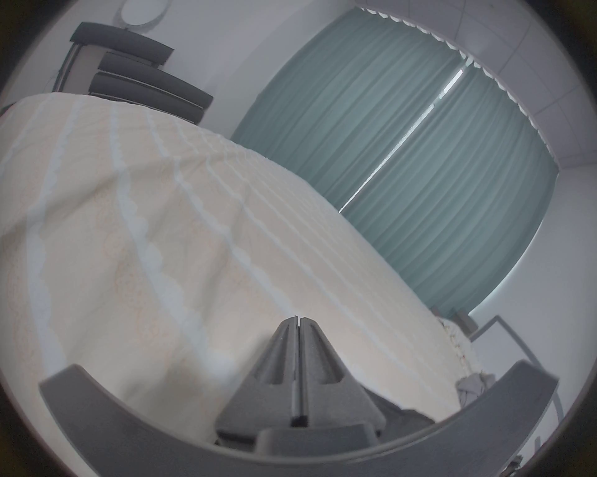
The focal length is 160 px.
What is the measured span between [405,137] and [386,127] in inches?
7.68

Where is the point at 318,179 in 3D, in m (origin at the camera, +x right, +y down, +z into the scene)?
(0.198, -0.558, 1.455)

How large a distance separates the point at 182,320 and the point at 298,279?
126mm

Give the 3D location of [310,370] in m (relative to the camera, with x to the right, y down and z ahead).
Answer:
(0.005, 0.052, 0.052)

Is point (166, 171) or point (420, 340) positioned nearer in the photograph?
point (166, 171)

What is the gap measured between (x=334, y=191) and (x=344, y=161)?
295 mm

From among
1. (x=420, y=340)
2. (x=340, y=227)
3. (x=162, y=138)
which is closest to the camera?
(x=162, y=138)

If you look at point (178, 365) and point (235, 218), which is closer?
point (178, 365)

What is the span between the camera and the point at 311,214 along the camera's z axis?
0.468m

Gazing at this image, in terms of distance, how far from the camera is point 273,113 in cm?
149.9

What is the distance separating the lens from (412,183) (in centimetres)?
114.6

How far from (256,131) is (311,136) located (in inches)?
27.28

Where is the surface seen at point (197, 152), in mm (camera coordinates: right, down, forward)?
(-180, -155, 240)

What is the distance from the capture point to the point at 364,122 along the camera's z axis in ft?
3.932

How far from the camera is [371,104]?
44.59 inches

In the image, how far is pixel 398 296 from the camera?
19.45 inches

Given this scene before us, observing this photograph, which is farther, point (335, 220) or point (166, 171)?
point (335, 220)

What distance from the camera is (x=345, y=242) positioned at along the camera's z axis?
0.515m

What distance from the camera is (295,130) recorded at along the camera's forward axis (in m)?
1.453

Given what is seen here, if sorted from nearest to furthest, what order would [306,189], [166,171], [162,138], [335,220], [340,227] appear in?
[166,171] < [162,138] < [340,227] < [335,220] < [306,189]

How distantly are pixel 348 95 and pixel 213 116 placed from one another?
4.691ft

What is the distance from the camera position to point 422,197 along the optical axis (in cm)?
113.1

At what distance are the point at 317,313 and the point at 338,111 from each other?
172.7cm
